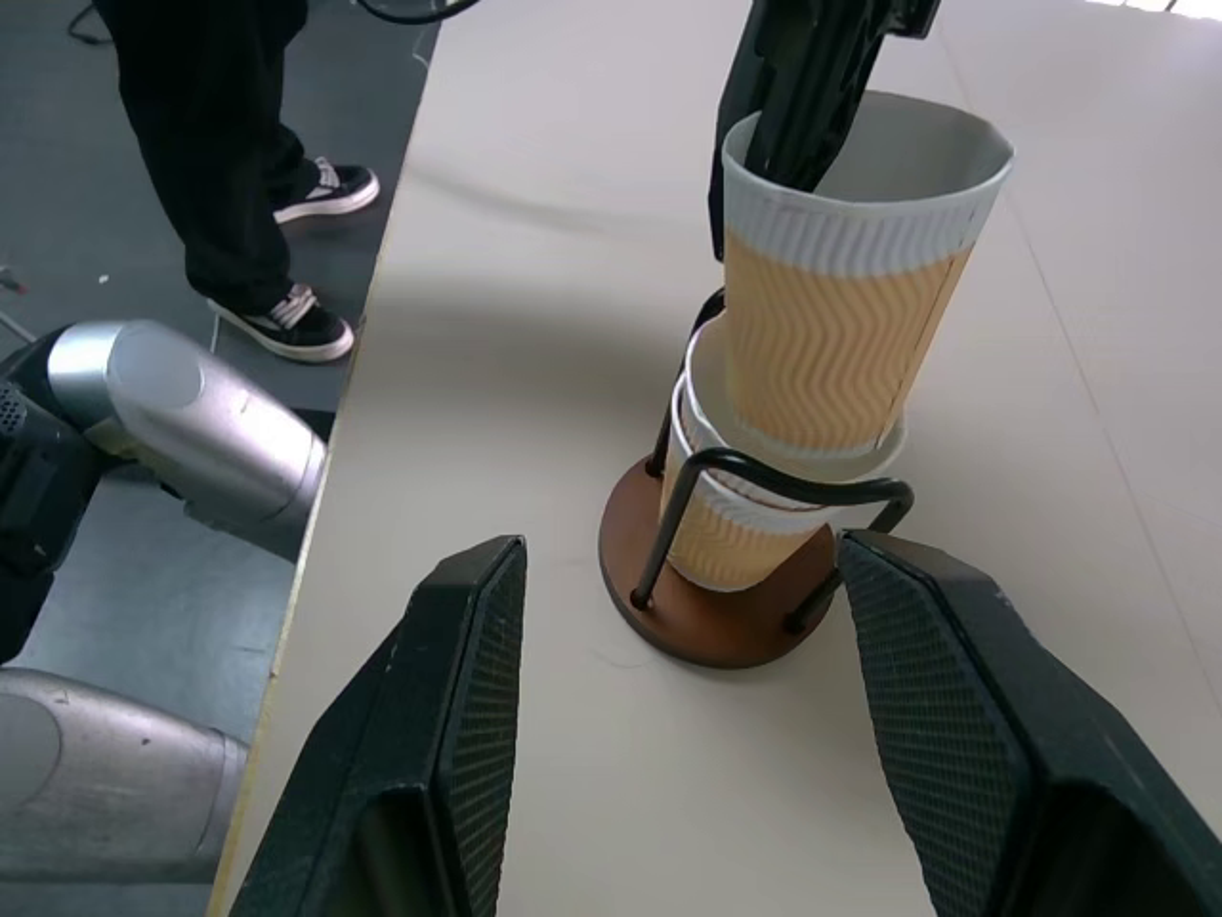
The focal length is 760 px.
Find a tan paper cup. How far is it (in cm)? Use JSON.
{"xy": [842, 272], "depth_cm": 16.9}
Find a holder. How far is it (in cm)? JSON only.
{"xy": [697, 625], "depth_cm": 29.5}
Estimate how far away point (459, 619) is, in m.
0.07
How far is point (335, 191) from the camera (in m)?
1.42
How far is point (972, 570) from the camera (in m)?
0.08
